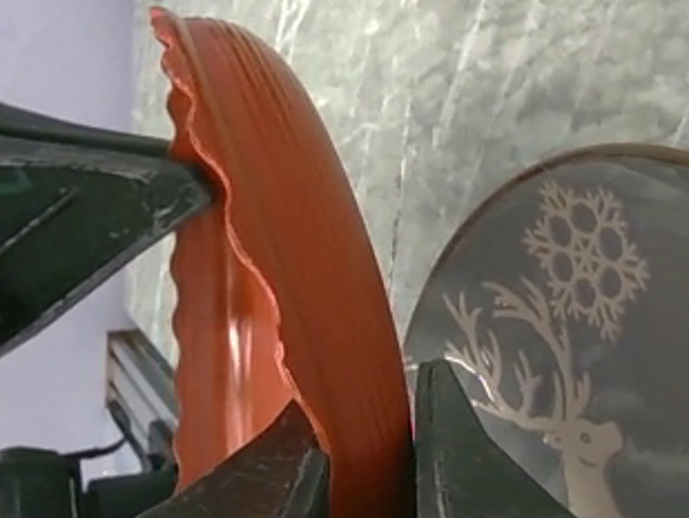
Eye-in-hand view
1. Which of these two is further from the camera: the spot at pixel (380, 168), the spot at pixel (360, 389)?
the spot at pixel (380, 168)
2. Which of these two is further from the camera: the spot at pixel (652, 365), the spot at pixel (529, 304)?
the spot at pixel (529, 304)
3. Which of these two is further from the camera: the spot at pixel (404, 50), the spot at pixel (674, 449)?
the spot at pixel (404, 50)
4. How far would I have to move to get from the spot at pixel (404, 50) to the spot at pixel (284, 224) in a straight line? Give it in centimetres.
25 cm
